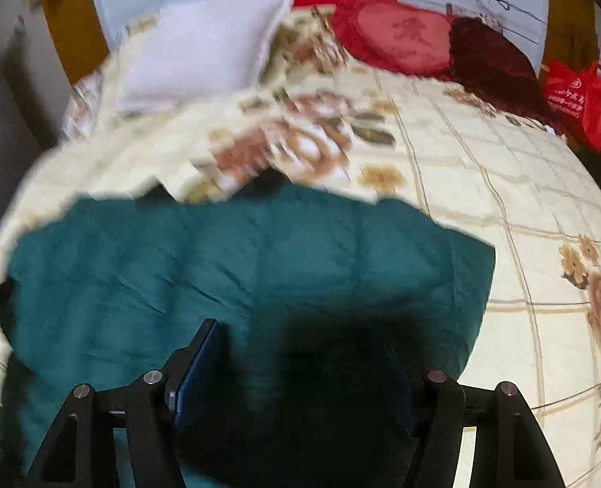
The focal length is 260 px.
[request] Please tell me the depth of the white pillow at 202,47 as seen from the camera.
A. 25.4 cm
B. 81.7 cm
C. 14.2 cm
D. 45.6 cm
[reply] D
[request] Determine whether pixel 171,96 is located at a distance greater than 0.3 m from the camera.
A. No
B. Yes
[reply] B
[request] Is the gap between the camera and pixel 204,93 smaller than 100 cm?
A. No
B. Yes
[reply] B
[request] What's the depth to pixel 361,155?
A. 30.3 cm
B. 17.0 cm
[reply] A
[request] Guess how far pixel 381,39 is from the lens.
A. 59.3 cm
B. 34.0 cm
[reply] A
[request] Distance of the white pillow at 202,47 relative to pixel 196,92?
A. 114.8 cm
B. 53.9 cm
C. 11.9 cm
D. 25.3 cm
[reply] C
